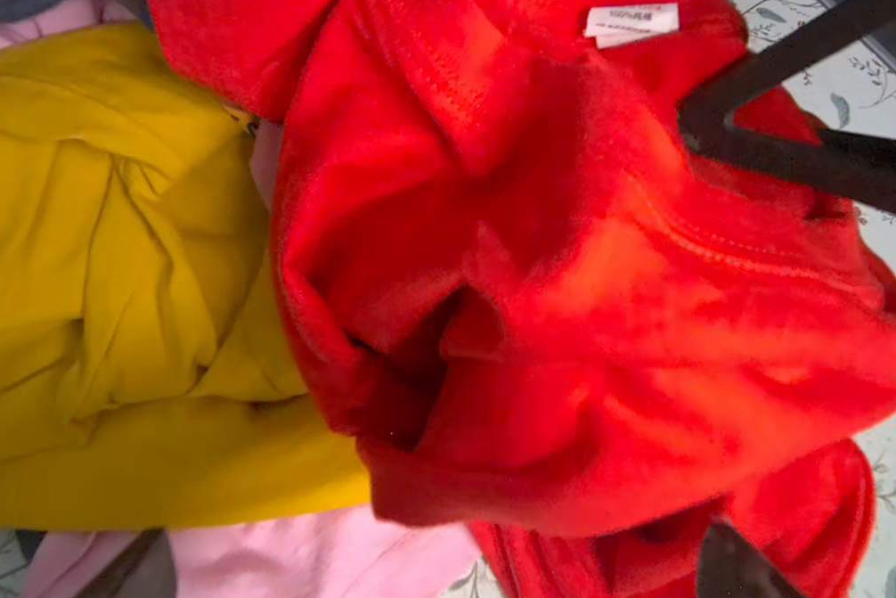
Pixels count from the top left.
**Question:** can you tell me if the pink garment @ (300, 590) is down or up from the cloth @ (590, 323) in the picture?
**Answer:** down

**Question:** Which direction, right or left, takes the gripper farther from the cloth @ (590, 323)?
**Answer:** left

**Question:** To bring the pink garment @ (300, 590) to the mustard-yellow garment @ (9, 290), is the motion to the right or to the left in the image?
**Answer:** left

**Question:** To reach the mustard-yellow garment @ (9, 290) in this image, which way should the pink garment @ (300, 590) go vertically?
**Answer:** up

